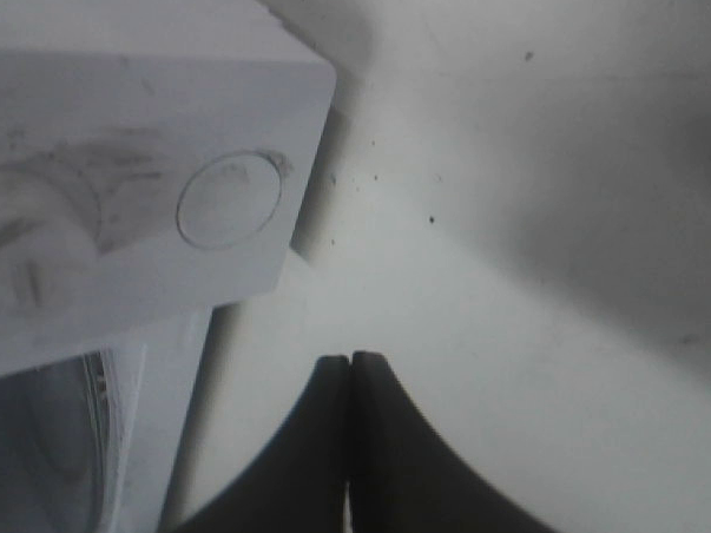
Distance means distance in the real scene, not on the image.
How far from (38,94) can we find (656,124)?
130mm

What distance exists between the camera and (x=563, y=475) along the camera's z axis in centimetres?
15.8

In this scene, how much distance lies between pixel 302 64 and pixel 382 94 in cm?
3.1

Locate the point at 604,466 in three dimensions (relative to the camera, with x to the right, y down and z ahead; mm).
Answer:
(61, 49, 149)

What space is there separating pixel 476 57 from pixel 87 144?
0.100m

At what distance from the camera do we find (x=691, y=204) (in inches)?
4.83

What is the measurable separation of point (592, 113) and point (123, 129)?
0.360ft

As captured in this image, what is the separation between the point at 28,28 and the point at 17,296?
58 millimetres

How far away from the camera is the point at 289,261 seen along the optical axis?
23.8 centimetres

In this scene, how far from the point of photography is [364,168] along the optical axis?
0.644ft

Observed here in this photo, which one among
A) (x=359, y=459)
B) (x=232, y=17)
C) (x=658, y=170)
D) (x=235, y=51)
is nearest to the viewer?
(x=359, y=459)

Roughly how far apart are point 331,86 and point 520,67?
0.186 ft

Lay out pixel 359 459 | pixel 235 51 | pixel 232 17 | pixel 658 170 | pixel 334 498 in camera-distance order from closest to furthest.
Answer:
pixel 334 498, pixel 359 459, pixel 658 170, pixel 235 51, pixel 232 17

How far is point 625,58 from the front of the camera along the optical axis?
0.127 metres

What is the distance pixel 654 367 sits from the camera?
13.5cm

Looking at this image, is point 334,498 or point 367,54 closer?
point 334,498

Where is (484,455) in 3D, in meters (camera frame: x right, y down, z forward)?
(0.038, 0.056, 0.178)

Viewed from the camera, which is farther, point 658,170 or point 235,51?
point 235,51

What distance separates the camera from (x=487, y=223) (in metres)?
0.163

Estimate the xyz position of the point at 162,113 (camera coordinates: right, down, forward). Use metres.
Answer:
(-0.048, -0.038, 0.145)

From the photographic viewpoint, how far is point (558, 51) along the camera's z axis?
13.8cm

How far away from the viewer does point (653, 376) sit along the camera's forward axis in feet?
0.444

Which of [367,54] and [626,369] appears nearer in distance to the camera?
[626,369]
